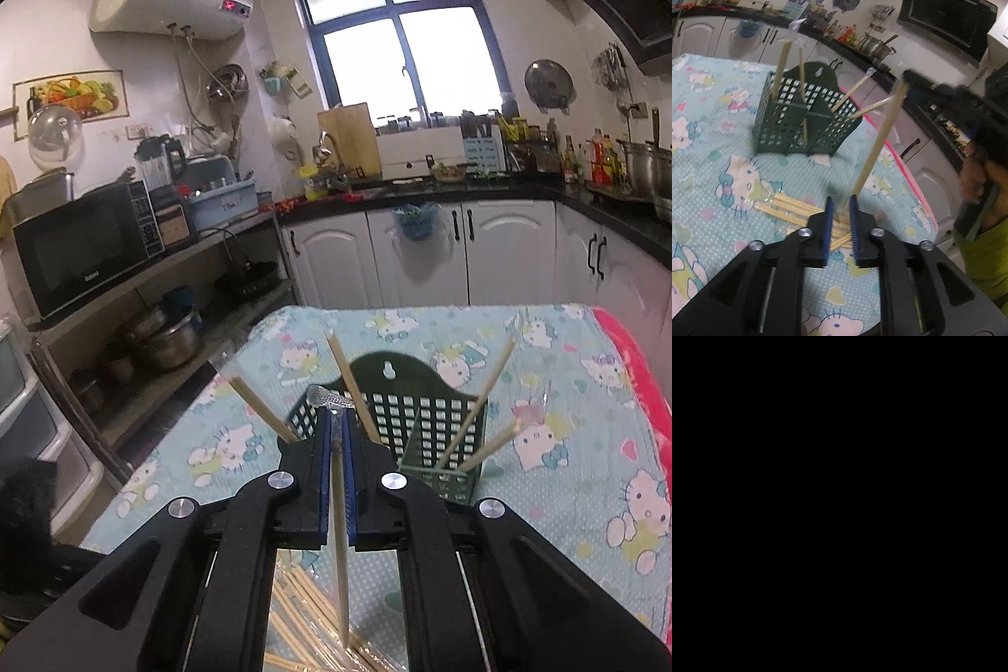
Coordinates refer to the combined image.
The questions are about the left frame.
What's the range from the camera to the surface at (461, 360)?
approximately 46.8 cm

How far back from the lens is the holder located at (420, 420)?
approximately 27.6 cm

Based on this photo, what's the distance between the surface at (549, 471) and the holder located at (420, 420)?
approximately 17.1 cm

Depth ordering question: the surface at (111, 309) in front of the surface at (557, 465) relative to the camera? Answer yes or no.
no

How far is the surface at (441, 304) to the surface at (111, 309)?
approximately 140.5 cm

